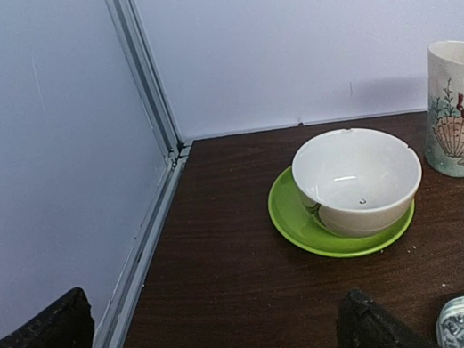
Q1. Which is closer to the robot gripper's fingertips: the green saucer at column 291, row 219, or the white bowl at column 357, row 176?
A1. The green saucer

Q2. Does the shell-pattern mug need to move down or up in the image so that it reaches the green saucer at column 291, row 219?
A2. Down

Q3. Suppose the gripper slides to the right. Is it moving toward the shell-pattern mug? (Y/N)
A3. Y

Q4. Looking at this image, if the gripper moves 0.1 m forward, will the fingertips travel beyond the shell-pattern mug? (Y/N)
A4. N

